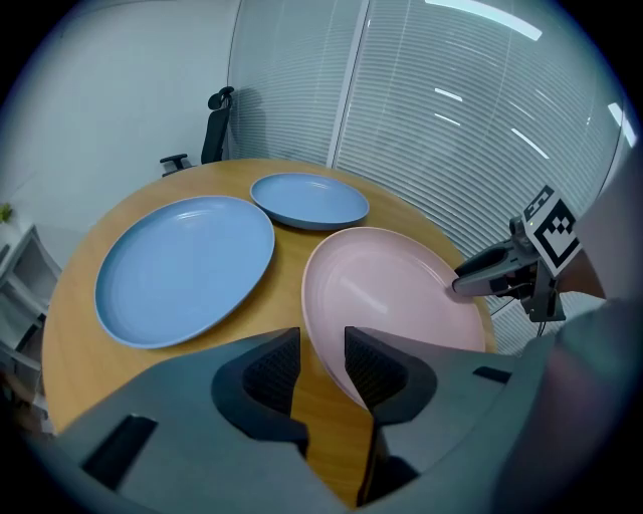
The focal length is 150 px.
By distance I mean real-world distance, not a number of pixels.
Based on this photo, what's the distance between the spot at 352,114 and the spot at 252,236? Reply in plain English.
Roughly 0.702 metres.
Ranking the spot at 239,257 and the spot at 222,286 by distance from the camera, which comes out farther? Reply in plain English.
the spot at 239,257
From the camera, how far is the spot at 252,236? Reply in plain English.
Depth: 0.199 metres.
